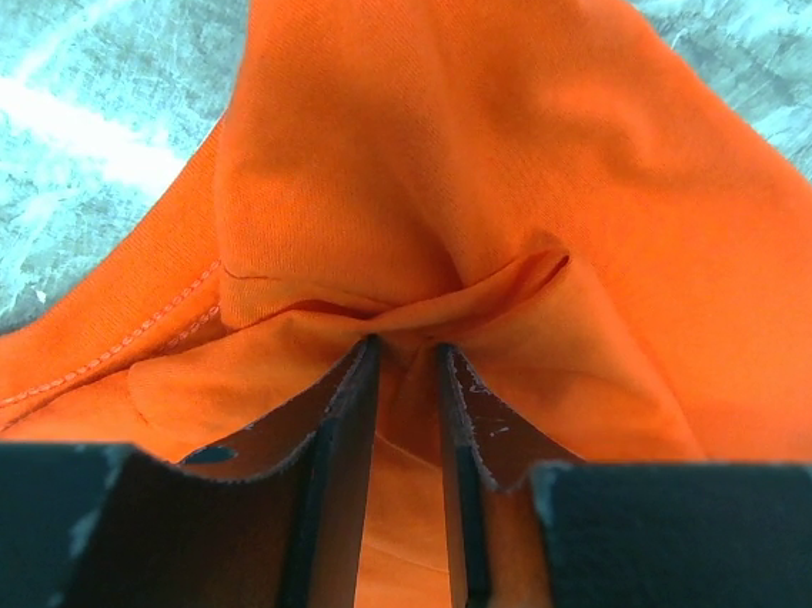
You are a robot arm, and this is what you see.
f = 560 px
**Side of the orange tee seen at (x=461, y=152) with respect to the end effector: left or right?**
Right!

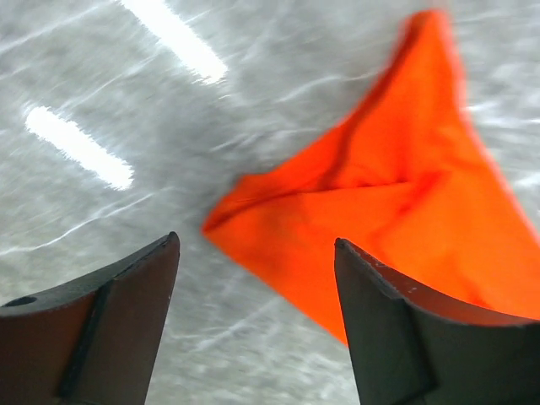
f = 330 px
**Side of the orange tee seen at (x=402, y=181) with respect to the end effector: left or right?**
Right!

